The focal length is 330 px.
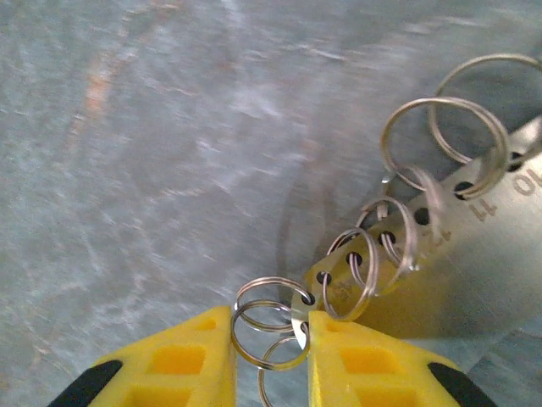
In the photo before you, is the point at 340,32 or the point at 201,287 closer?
the point at 340,32

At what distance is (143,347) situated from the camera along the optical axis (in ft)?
0.227

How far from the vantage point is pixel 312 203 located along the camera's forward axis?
9.1 cm

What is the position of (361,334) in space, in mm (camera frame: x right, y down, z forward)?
(20, 30, 75)

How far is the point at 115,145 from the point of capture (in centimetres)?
12.1

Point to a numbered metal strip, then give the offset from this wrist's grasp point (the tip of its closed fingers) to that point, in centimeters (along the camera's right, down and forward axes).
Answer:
(500, 199), offset (4.7, -3.5, -2.5)

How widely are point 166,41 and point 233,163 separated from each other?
4.4 centimetres

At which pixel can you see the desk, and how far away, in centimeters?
[128,170], 12.0 centimeters

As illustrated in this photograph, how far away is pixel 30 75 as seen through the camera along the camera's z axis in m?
0.136

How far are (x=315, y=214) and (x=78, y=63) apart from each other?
10.5 cm

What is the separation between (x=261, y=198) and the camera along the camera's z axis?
3.84 inches

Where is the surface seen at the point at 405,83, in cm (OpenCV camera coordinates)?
(3.0, -2.6, 7.4)

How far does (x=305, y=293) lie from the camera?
0.089 metres

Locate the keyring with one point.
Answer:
[398,246]

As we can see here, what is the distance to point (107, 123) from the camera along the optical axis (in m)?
0.121

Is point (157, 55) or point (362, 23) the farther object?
point (157, 55)

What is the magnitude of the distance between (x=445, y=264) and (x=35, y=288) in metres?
0.189

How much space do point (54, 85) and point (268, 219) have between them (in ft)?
0.343

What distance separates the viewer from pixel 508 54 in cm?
6.5

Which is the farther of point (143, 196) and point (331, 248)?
point (143, 196)
